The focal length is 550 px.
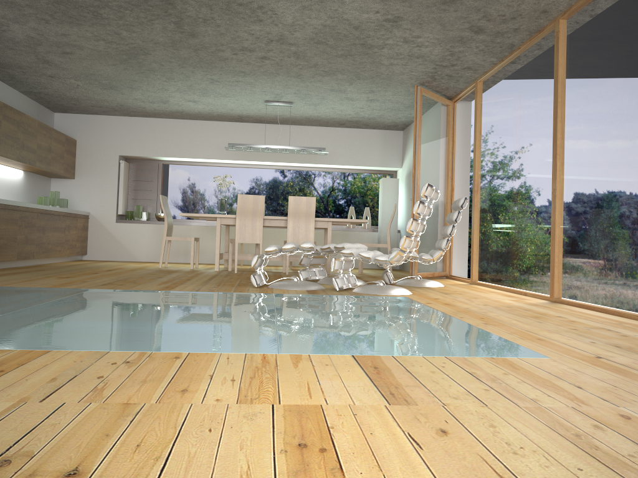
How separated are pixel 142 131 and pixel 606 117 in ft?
24.3

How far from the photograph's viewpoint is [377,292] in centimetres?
480

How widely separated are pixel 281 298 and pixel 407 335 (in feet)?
5.45

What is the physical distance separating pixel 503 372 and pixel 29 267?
21.2 feet

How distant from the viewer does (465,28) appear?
5.09 meters

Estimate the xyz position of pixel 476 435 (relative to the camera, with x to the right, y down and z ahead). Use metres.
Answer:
(0.37, 0.50, 1.30)

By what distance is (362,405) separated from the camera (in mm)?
1509

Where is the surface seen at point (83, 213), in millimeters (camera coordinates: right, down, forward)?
(-3816, -140, 8937)

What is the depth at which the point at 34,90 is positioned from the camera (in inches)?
309

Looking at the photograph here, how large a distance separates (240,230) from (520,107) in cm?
368

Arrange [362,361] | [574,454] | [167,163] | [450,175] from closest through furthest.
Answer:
[574,454], [362,361], [450,175], [167,163]

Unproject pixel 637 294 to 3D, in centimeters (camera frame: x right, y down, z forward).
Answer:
(210, 48, 364)

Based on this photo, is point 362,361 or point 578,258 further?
point 578,258

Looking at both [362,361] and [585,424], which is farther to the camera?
[362,361]

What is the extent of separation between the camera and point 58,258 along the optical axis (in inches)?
323

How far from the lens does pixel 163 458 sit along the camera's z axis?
1103 millimetres

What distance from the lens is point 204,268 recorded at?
7.87 m

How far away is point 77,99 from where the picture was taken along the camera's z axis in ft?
27.3

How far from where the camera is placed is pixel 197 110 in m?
8.74

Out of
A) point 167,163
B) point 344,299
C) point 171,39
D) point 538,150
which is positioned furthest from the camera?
point 167,163

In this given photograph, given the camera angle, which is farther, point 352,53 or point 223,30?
point 352,53

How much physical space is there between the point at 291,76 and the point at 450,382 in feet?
18.2

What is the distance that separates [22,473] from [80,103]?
844cm
